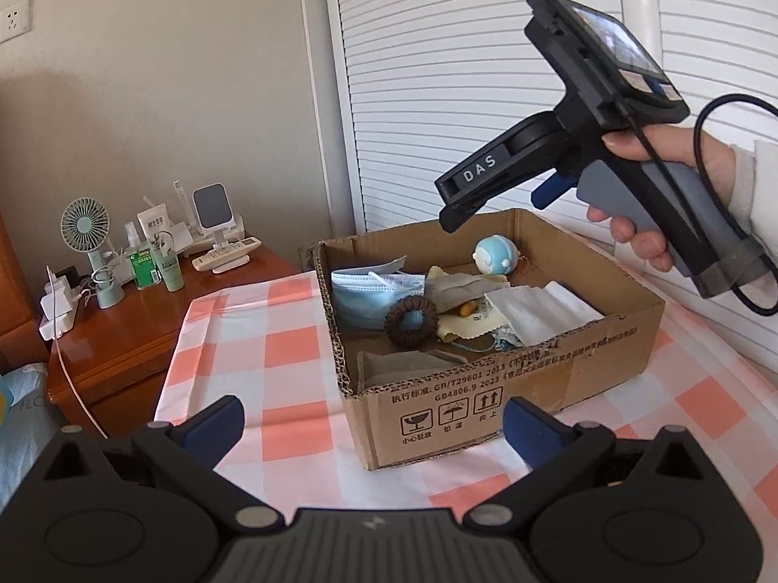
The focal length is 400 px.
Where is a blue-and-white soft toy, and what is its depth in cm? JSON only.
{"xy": [493, 256], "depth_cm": 41.4}
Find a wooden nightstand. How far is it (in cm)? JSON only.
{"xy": [127, 331], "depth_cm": 56.3}
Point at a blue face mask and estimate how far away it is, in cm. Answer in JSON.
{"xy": [373, 293], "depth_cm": 34.6}
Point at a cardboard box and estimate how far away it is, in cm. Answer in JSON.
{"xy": [458, 427], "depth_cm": 25.2}
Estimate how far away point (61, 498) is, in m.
0.05
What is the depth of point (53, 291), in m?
0.56
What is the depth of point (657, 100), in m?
0.14
